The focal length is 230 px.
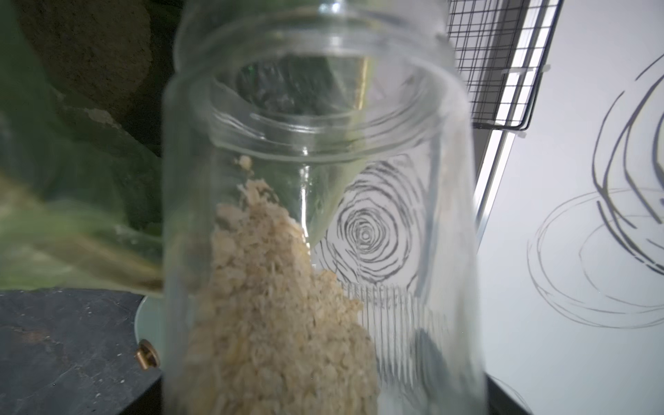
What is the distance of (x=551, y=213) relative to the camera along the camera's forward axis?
13.97 inches

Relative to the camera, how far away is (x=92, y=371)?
0.290 meters

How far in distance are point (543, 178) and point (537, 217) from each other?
5.8cm

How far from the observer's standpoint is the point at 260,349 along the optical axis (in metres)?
0.067

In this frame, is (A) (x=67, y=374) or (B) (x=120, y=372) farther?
(B) (x=120, y=372)

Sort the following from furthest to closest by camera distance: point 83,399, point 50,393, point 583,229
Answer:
point 583,229 > point 83,399 > point 50,393

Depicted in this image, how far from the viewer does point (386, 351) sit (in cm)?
9.0

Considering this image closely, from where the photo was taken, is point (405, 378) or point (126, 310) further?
point (126, 310)

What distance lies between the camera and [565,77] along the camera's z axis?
31.0cm

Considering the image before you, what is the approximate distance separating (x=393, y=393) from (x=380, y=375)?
13 mm

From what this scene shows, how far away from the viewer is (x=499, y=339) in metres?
0.438

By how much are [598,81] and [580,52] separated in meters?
0.043

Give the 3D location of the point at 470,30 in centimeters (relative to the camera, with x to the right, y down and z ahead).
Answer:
(20.2, -22.7, 32.0)

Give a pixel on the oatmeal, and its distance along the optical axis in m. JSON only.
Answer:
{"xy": [274, 324], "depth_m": 0.073}

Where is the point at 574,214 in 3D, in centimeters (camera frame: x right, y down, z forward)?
(37.1, 1.1, 34.4)

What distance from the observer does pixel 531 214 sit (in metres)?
0.366

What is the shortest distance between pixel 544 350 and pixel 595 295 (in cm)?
12.6

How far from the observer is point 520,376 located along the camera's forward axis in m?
0.440
